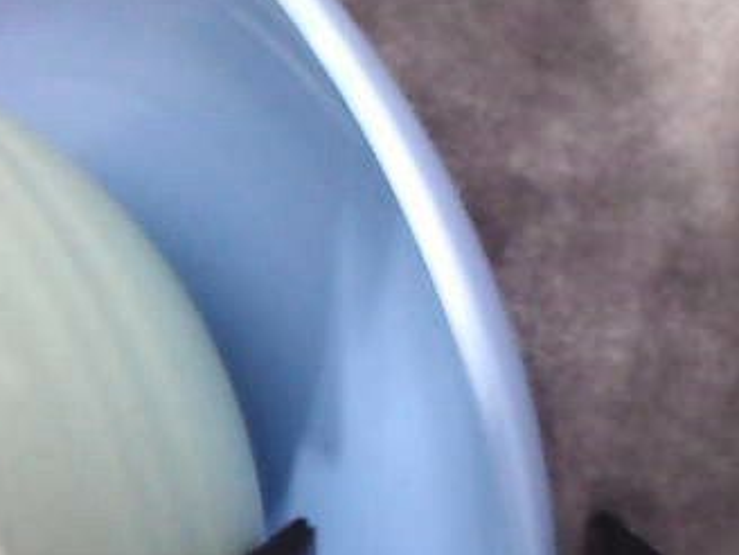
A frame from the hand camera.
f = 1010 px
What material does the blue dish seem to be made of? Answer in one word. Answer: plastic
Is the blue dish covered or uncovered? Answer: uncovered
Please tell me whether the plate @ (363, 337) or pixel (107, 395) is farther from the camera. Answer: As for the plate @ (363, 337) and pixel (107, 395), the farther away is the plate @ (363, 337).
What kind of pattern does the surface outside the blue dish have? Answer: mottled, blotchy
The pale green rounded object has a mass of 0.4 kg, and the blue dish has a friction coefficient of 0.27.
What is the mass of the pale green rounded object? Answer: 0.4 kg
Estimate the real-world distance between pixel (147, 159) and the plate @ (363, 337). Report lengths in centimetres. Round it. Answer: The Euclidean distance from pixel (147, 159) to the plate @ (363, 337) measures 4 centimetres.
